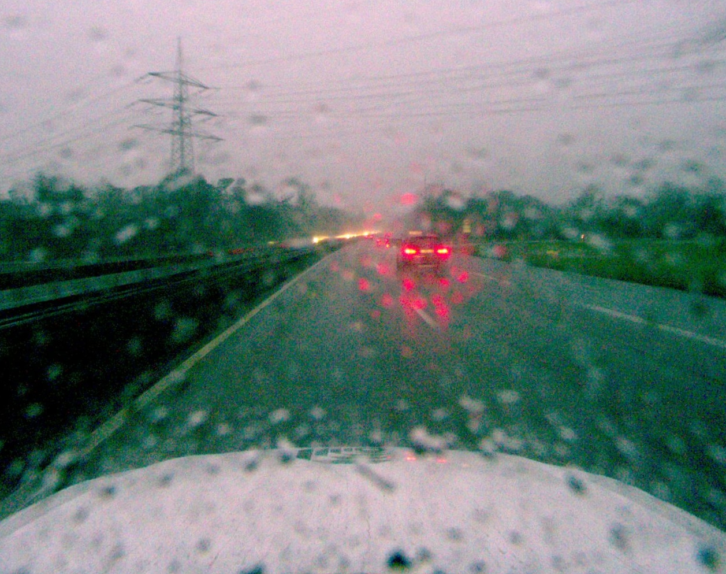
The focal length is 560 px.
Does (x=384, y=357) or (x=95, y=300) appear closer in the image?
(x=384, y=357)

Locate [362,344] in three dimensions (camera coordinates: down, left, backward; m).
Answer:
(0.80, 0.04, -8.12)

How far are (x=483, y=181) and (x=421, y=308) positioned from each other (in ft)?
138

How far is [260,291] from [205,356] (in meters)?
8.78

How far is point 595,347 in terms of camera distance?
7.94 meters

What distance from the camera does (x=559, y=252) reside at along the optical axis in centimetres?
2873

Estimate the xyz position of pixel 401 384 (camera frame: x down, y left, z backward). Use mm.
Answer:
(985, -373, -5988)

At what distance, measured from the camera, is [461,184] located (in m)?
51.9

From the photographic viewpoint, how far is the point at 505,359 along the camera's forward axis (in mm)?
7027

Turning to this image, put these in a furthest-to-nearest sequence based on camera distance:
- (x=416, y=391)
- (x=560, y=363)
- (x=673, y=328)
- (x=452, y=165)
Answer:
(x=452, y=165), (x=673, y=328), (x=560, y=363), (x=416, y=391)

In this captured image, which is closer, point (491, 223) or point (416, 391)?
point (416, 391)

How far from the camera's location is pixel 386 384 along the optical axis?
596 centimetres

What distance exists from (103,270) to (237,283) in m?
9.82

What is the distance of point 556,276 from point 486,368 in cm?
2360

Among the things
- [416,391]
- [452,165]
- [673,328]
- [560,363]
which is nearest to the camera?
[416,391]

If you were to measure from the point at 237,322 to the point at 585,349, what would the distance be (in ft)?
19.2

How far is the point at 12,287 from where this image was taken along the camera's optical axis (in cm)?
567

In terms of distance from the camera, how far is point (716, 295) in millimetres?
14799

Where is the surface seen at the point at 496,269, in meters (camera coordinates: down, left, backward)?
(-1.71, -12.04, -52.16)

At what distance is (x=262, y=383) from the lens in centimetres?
606

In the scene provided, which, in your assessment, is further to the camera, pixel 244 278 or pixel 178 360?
pixel 244 278

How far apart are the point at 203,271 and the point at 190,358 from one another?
7859mm

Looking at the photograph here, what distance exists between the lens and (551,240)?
28716mm
